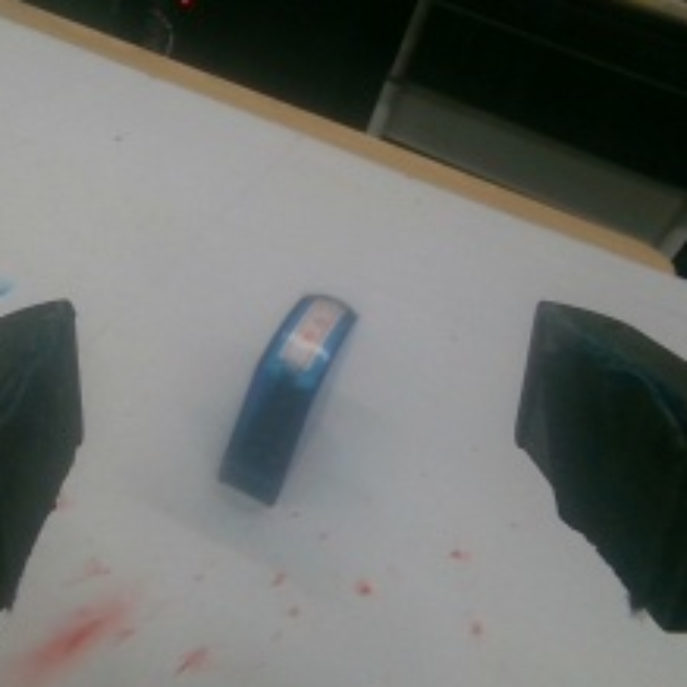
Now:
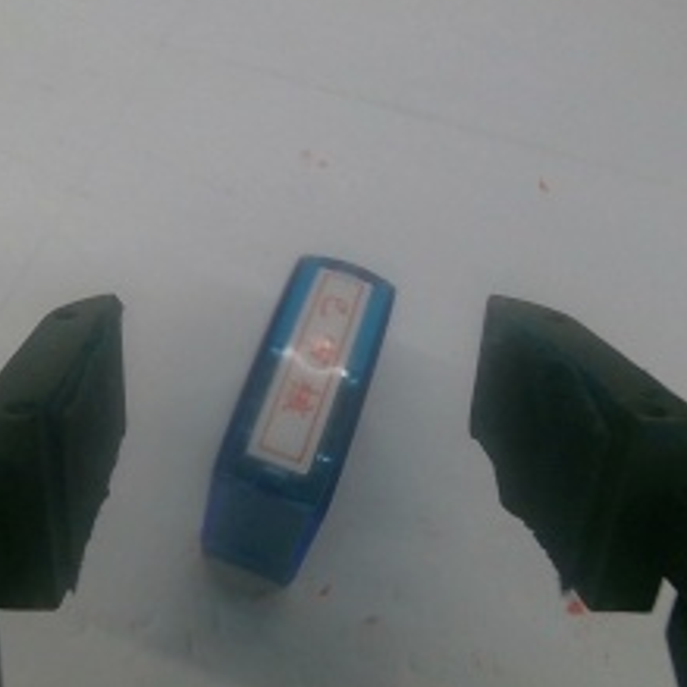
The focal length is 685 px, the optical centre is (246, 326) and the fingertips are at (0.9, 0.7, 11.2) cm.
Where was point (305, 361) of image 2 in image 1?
[299, 340]
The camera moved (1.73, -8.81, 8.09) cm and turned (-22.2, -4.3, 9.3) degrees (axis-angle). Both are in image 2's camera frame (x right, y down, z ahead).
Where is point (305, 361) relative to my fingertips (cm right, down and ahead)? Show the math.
Match in image 1: (299, 340)
Lens distortion: small
Corrected for the turn = (299, 340) rotated by (22.2, 4.3, -9.3) degrees = (336, 48)
Disparity in y = 48 − 361 = -313 px
Pixels from centre = 48 − 326 = -278 px
Depth = (focal length × move down − pixels from centre × move ahead) ÷ disparity = (685 × (-8.81) − (-278) × 8.09) ÷ (-313) = (-6034.85 − (-2249.02)) ÷ (-313) = -3785.83 ÷ (-313) = 12.1 cm
Right of the camera = (x − centre x) × depth ÷ focal length = (305 − 246) × 12.1 ÷ 685 = 1.0 cm
Down from the camera = (y − centre y) × depth ÷ focal length = (361 − 326) × 12.1 ÷ 685 = 0.6 cm
Offset = (right, down, depth) − fingertips = (1.0, 0.6, 12.1) − (0.9, 0.7, 11.2) = (0.1, -0.1, 0.9) cm
Would closing now pinch that exact spot? maybe
